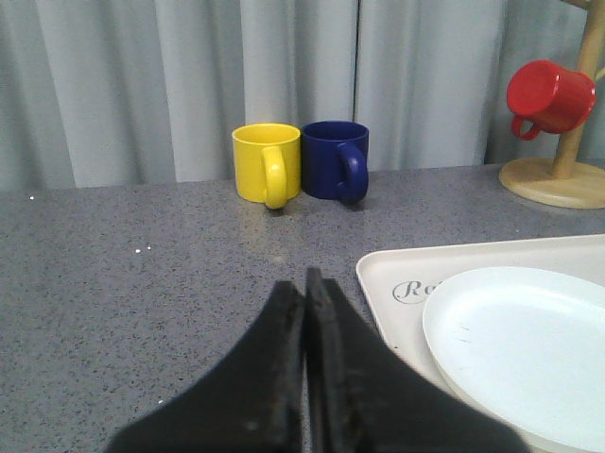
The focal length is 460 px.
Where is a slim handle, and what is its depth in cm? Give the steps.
Position in the image: (276, 198)
Endpoints: (272, 146), (276, 207)
Size in the image = sqrt((276 - 272)^2 + (207 - 146)^2) = 61 px
True size: about 7.4 cm
Depth = focal length * true size / size in the image = 460 * 7.4 / 61 = 55.8 cm
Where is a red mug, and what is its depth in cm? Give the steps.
Position in the image: (551, 96)
Endpoints: (545, 61), (557, 133)
Size in the image = sqrt((557 - 545)^2 + (133 - 61)^2) = 73 px
True size: about 8.7 cm
Depth = focal length * true size / size in the image = 460 * 8.7 / 73 = 54.8 cm
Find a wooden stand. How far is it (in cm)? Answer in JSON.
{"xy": [565, 183], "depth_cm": 60.6}
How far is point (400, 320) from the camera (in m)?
0.385
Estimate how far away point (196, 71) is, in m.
0.604
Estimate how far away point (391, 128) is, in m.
0.670
